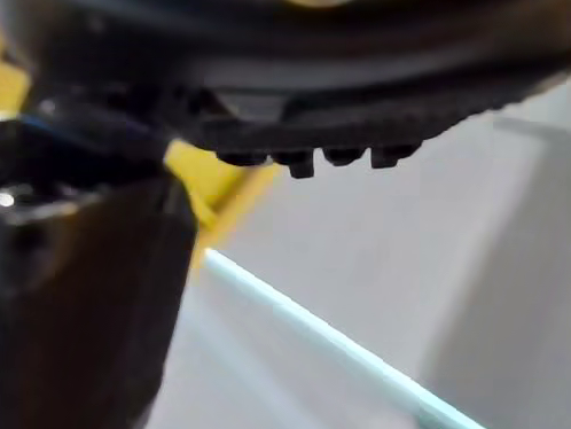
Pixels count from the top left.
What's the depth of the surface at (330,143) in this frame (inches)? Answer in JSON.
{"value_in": 3.0}

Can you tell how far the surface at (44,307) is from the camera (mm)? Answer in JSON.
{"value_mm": 47}

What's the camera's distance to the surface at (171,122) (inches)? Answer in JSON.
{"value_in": 2.4}

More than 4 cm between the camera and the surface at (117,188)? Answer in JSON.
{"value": true}

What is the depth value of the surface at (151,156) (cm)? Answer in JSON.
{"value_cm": 6.5}

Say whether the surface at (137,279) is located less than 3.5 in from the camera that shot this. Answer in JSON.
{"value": true}

